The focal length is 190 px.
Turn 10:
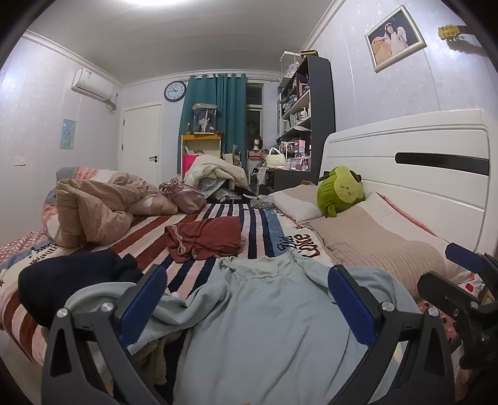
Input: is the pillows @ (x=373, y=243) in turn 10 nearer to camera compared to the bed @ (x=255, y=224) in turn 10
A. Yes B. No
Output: A
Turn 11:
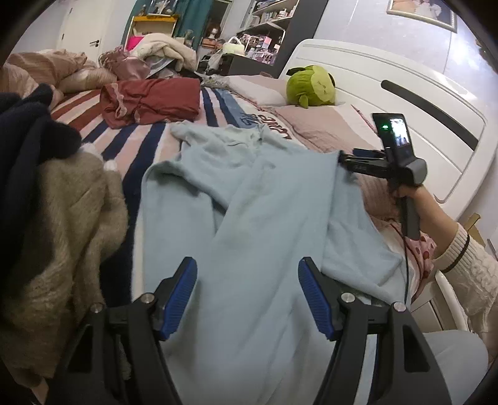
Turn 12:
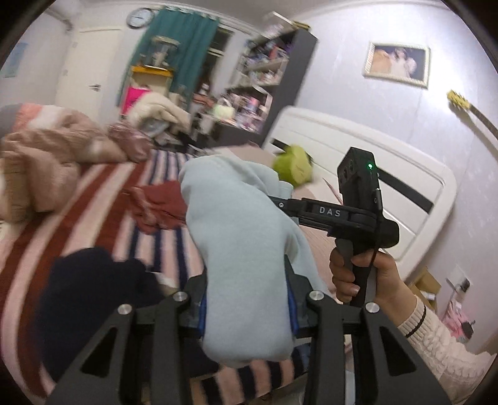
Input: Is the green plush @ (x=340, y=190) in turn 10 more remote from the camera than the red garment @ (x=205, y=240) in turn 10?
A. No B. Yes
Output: B
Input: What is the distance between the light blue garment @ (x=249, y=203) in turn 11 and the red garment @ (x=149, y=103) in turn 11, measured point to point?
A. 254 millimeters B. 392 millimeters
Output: B
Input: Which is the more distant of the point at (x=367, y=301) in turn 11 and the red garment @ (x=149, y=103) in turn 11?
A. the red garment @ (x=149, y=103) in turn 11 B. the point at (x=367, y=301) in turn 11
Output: A
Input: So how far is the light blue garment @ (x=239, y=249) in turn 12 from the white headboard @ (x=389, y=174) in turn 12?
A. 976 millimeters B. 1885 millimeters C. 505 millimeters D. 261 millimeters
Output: A
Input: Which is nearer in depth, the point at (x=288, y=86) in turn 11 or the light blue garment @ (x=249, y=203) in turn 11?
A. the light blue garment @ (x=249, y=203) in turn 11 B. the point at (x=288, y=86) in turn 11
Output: A
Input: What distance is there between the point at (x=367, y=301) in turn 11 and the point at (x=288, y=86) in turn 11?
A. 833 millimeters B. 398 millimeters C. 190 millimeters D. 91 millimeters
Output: A
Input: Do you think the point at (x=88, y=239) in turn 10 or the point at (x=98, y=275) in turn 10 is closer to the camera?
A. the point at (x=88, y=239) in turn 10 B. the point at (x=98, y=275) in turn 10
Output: B
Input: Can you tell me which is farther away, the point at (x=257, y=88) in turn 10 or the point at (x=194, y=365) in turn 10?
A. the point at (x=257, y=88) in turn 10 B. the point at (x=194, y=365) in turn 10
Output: A
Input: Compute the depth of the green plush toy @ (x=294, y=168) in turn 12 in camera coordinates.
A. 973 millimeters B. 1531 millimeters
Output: A
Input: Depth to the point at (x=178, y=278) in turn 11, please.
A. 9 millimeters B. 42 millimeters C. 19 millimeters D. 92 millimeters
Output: D
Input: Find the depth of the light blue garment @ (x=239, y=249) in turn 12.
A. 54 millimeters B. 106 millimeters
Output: B
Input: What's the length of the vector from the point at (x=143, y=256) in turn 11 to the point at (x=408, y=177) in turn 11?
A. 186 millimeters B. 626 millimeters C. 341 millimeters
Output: C
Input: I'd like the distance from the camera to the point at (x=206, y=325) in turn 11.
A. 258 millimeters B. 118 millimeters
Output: B
